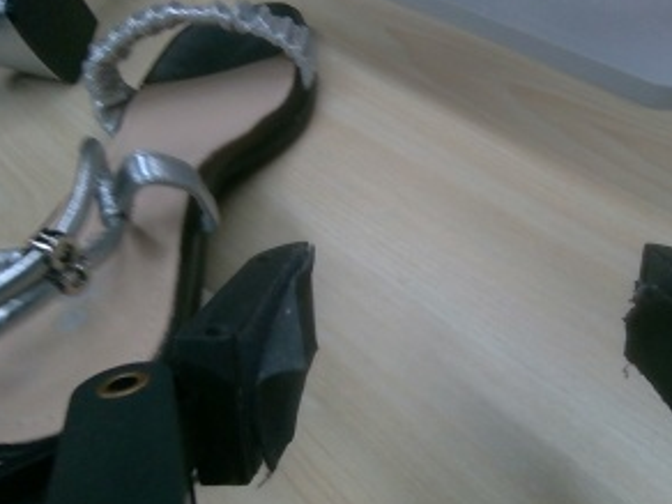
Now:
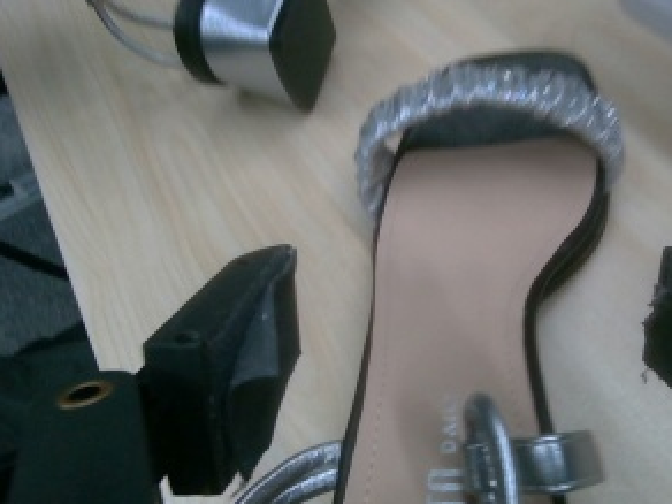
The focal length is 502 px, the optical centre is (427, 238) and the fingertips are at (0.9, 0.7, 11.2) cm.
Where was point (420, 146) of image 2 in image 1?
[158, 81]
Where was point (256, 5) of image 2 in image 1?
out of view
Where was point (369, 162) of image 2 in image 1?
[96, 84]
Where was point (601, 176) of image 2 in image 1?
[299, 76]
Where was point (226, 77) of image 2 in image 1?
out of view
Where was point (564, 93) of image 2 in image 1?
[242, 7]
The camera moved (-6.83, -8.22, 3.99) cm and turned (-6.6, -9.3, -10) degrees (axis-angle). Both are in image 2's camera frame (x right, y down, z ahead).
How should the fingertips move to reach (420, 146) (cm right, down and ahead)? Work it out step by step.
In image 1: (158, 81)
Lens distortion: small
Corrected for the turn = (158, 81) rotated by (6.6, 9.3, 10) degrees = (280, -9)
Shift in y = -9 - 146 = -155 px
Pixels from centre = -9 - 238 = -247 px
Depth = (focal length * move down - pixels from centre * move ahead) / shift = (502 * (-8.22) - (-247) * 3.99) / (-155) = (-4126.44 - (-985.53)) / (-155) = -3140.91 / (-155) = 20.3 cm
Right of the camera = (x - centre x) * depth / focal length = (420 - 427) * 20.3 / 502 = -0.3 cm
Down from the camera = (y - centre y) * depth / focal length = (146 - 238) * 20.3 / 502 = -3.7 cm
From the fingertips = (right, down, depth) - fingertips = (-0.3, -3.7, 20.3) - (0.9, 0.7, 11.2) = (-1.2, -4.4, 9.1) cm
Between the fingers? no
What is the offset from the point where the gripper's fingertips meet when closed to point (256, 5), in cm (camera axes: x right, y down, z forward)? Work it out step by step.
In image 1: out of view, so can't triangulate
Depth: about 20.5 cm
Right of the camera = (x - centre x) * depth / focal length = (256 - 427) * 20.5 / 502 = -7.0 cm
Down from the camera = (y - centre y) * depth / focal length = (5 - 238) * 20.5 / 502 = -9.5 cm
From the fingertips = (right, down, depth) - fingertips = (-7.0, -9.5, 20.5) - (0.9, 0.7, 11.2) = (-7.9, -10.2, 9.3) cm
Between the fingers? no
